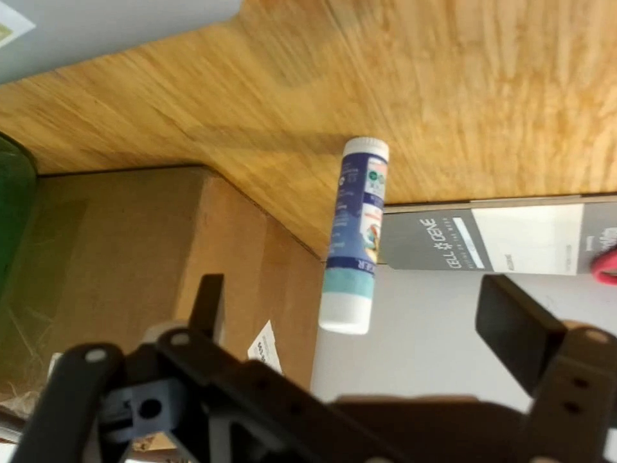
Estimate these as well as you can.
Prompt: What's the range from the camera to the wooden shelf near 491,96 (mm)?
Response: I'd say 182mm.

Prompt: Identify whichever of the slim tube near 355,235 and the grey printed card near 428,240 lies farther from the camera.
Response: I'd go with the grey printed card.

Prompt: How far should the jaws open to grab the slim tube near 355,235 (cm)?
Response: I'd put it at 2.2cm.

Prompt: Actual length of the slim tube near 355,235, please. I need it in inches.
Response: I'd put the slim tube near 355,235 at 3.6in.

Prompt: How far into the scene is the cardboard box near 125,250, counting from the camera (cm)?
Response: It's roughly 28.7cm from the lens.

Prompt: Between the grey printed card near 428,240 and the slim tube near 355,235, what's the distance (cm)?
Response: They're about 14.3cm apart.

